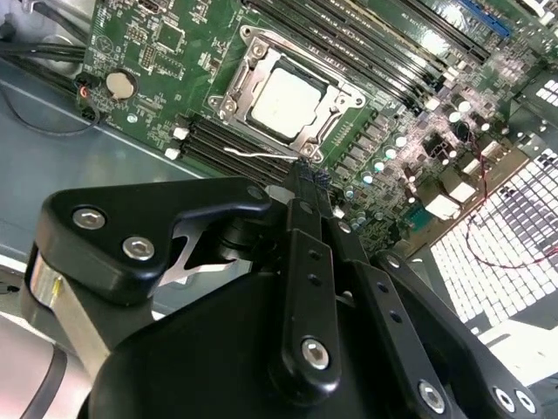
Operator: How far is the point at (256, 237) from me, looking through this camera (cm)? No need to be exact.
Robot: Estimated at 11 centimetres.
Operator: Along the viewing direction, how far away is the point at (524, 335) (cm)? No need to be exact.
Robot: Looks like 19 centimetres.
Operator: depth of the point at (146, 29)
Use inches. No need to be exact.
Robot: 9 inches from the camera.
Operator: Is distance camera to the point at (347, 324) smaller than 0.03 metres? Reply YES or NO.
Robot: NO
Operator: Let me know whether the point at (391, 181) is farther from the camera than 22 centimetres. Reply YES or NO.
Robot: YES
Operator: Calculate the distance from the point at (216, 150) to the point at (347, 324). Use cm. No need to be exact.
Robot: My estimate is 23 centimetres.
